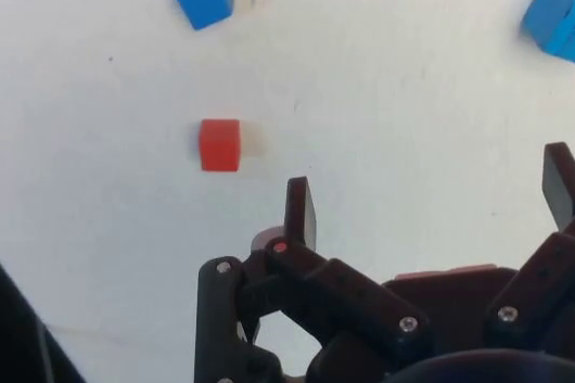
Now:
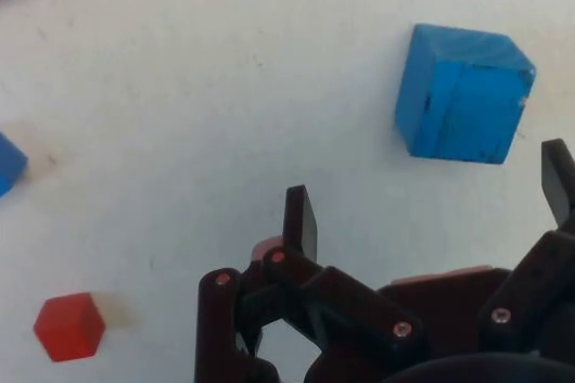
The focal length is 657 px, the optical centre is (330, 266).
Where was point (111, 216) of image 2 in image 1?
[280, 58]
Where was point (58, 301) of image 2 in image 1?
[212, 122]
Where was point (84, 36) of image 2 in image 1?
out of view
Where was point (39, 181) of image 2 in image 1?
[237, 17]
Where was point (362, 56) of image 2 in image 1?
out of view
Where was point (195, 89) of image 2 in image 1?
out of view
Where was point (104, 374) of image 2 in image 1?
[224, 194]
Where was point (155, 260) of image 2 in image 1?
[300, 103]
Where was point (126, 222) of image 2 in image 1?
[290, 66]
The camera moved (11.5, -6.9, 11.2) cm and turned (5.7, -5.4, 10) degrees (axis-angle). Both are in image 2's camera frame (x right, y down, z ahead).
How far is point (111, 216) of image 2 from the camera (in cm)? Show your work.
In image 1: (280, 58)
Lens distortion: small
With the camera's turn undone = (280, 58) rotated by (-5.7, 5.4, -10) degrees = (314, 135)
Parallax in x = 314 - 111 = 203 px
Pixels from centre = 314 - 330 = -16 px
Depth = (focal length * move right - pixels from centre * move ahead) / parallax = (657 * 11.5 - (-16) * 11.2) / 203 = (7555.5 - (-179.2)) / 203 = 7734.7 / 203 = 38.1 cm
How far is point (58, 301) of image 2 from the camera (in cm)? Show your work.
In image 1: (212, 122)
Lens distortion: small
With the camera's turn undone = (212, 122) rotated by (-5.7, 5.4, -10) degrees = (259, 207)
Parallax in x = 259 - 58 = 201 px
Pixels from centre = 259 - 330 = -71 px
Depth = (focal length * move right - pixels from centre * move ahead) / parallax = (657 * 11.5 - (-71) * 11.2) / 201 = (7555.5 - (-795.2)) / 201 = 8350.7 / 201 = 41.5 cm
